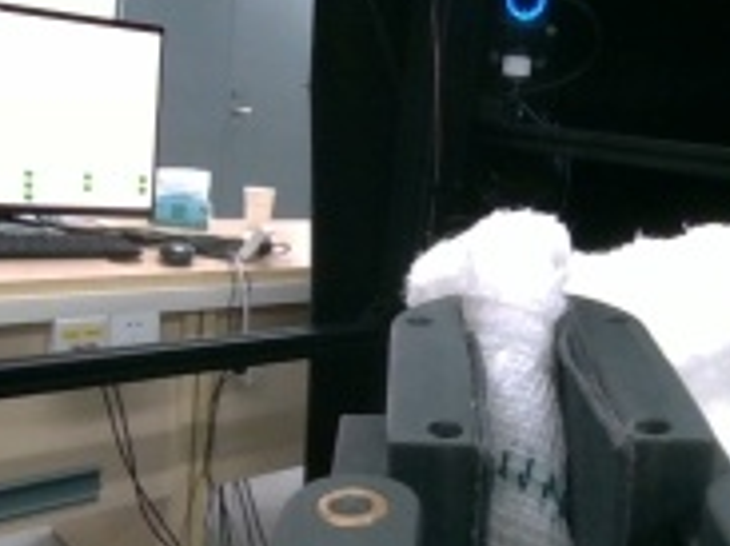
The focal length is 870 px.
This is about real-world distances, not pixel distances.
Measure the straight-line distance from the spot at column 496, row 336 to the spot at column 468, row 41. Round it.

48in

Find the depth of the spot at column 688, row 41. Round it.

44in

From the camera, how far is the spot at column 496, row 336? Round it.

4in

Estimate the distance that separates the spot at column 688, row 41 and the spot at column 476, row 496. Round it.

46in

